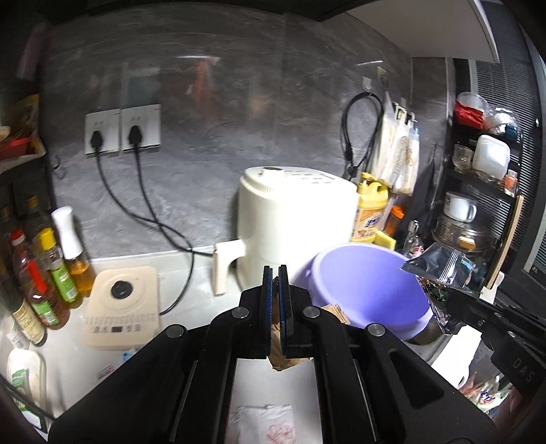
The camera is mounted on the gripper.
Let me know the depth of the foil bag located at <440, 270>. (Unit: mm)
Measured from the camera, the foil bag located at <440, 270> is 120 millimetres away.
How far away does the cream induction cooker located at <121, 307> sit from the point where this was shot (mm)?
The range from the camera to the cream induction cooker located at <121, 307> is 309 millimetres.
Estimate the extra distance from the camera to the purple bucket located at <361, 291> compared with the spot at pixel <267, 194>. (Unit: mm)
The distance from the camera to the purple bucket located at <361, 291> exceeds that to the spot at pixel <267, 194> by 56 millimetres.
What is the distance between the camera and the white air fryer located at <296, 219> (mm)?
The white air fryer located at <296, 219> lies at roughly 303 millimetres from the camera.
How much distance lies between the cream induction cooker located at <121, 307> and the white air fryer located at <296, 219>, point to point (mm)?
A string stretched from the cream induction cooker located at <121, 307> to the white air fryer located at <296, 219> would measure 376 millimetres.
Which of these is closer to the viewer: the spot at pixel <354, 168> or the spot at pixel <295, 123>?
Of the spot at pixel <354, 168> and the spot at pixel <295, 123>, nearest the camera position is the spot at pixel <295, 123>.
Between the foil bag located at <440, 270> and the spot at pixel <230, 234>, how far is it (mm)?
As the crow flies, the spot at pixel <230, 234> to the foil bag located at <440, 270> is 474 millimetres.
